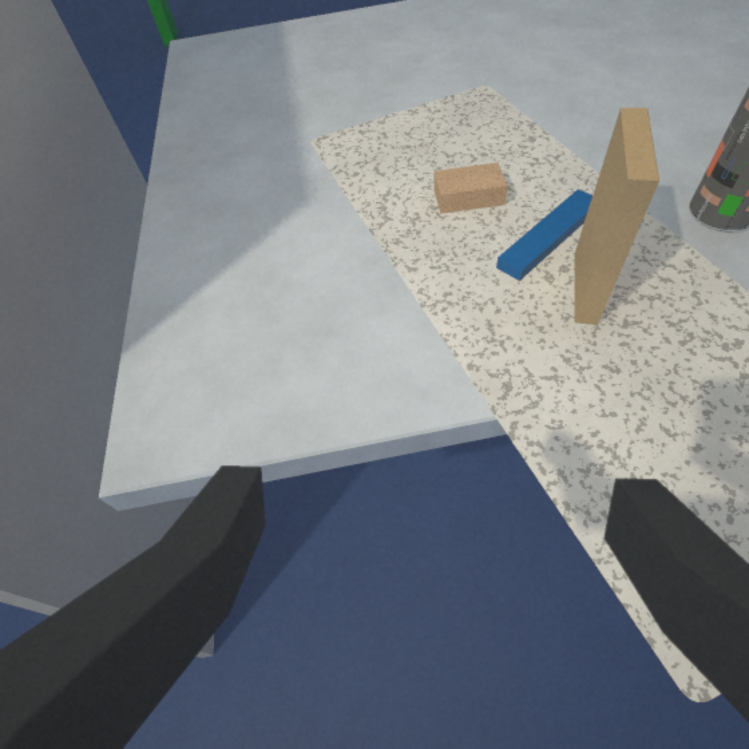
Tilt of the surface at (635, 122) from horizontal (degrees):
0
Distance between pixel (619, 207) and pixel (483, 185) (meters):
0.18
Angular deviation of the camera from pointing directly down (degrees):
35
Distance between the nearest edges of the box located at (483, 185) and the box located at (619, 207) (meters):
0.09
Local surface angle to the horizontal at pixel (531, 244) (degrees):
0
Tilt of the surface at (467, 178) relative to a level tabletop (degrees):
0
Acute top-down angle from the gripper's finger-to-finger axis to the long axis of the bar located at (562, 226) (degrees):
47
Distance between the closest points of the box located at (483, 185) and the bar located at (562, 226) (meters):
0.04
